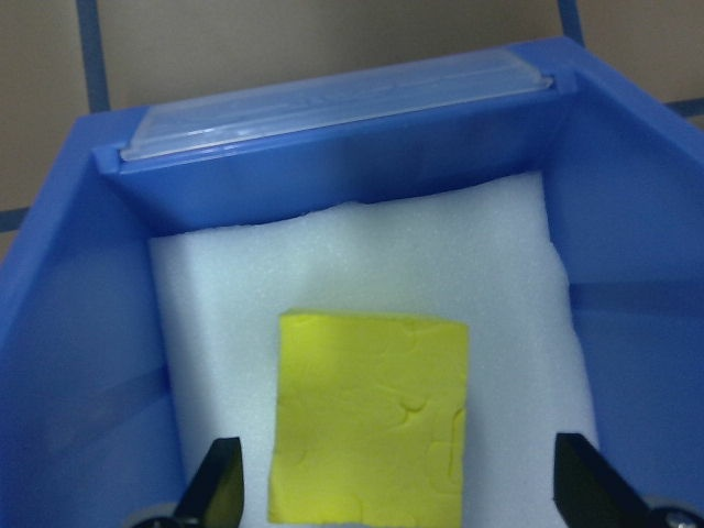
shallower of the spot at pixel column 448, row 409 and the spot at pixel column 202, row 256:
The spot at pixel column 448, row 409
depth separation the spot at pixel column 628, row 469 to the spot at pixel column 436, row 28:
5.8 centimetres
the yellow block at column 371, row 418 depth (from camera):
15.3 centimetres
Distance (the yellow block at column 371, row 418, the spot at pixel column 202, row 256):
10.3 centimetres
nearer of the spot at pixel column 668, row 299 and the spot at pixel column 493, row 125:
The spot at pixel column 668, row 299
3D dist the spot at pixel column 448, row 409 to the spot at pixel column 493, row 125:
10.7 centimetres
